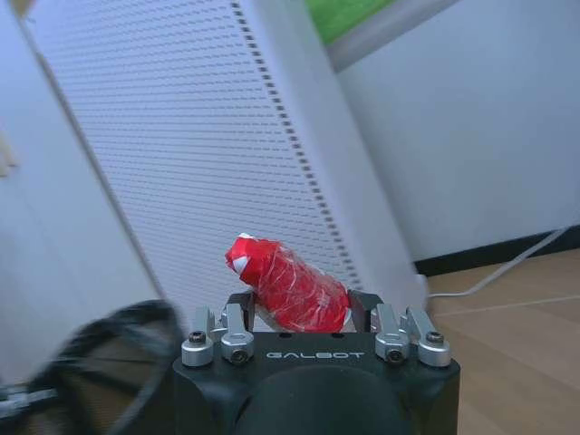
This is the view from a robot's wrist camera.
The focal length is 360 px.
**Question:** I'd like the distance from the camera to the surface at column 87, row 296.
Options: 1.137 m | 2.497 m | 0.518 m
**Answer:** 1.137 m

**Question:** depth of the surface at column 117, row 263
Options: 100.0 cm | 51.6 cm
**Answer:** 100.0 cm

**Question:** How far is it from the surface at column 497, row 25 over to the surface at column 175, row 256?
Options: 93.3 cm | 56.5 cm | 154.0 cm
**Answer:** 93.3 cm

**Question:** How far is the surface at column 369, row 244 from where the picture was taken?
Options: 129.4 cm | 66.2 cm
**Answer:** 66.2 cm

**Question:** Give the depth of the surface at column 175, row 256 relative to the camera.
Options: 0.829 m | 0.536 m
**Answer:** 0.829 m

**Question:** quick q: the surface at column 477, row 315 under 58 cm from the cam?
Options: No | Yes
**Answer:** No

